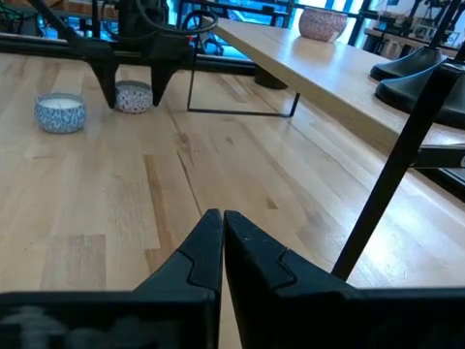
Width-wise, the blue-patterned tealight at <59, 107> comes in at 5.8 cm.
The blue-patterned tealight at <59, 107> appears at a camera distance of 37.9 cm.
